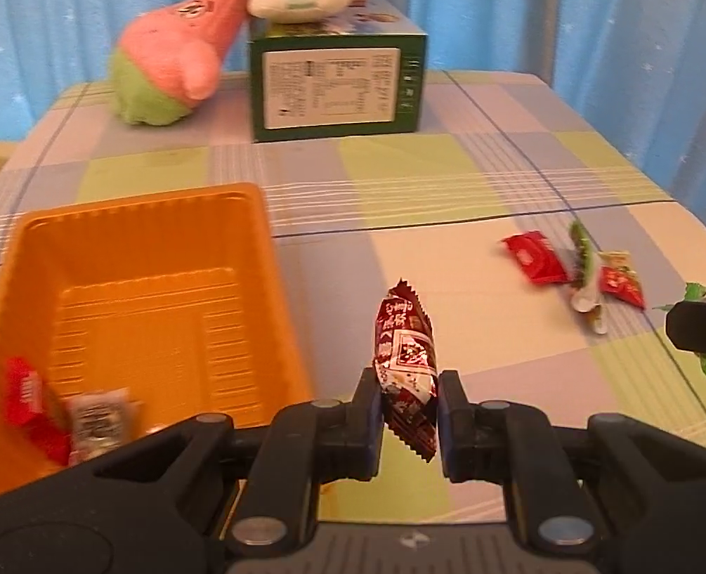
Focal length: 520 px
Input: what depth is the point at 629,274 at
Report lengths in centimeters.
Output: 44.0cm from the camera.
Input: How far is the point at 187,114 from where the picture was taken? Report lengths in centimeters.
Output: Close to 62.1cm.
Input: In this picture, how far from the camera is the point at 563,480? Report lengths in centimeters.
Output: Close to 7.2cm.
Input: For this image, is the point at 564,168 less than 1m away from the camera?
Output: Yep
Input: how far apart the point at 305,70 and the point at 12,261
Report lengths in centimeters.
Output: My estimate is 36.6cm.
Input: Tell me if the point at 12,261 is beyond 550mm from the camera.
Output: Nope
